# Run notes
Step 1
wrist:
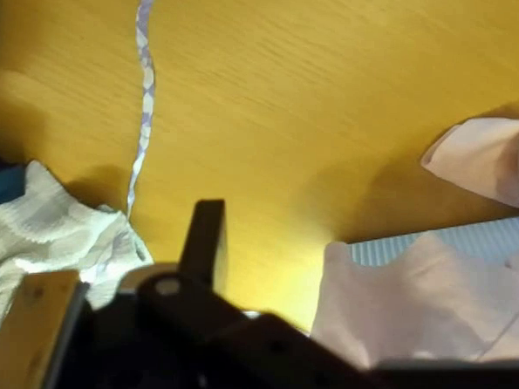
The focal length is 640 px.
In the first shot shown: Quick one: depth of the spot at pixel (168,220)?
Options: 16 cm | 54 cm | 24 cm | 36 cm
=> 54 cm
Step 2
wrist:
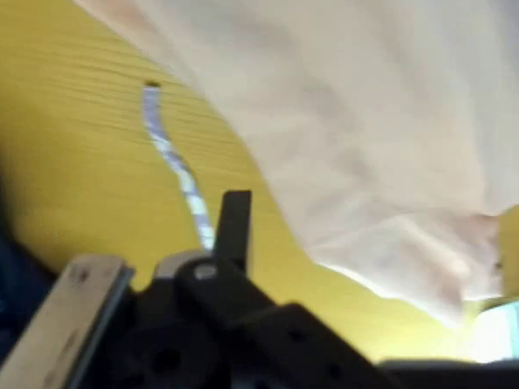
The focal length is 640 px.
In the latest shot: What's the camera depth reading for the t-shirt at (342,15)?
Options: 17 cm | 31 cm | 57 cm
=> 31 cm
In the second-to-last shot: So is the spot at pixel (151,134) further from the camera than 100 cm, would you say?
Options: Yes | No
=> No
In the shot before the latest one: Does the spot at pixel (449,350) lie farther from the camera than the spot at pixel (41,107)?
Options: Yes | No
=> No
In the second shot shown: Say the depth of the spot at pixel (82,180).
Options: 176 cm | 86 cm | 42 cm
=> 42 cm
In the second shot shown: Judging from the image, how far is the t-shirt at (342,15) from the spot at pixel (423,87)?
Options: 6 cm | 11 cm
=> 6 cm
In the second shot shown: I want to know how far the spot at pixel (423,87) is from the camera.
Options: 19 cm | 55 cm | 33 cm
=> 33 cm
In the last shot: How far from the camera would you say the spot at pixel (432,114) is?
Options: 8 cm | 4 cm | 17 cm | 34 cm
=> 34 cm
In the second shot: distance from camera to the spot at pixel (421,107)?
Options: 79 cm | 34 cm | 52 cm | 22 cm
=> 34 cm
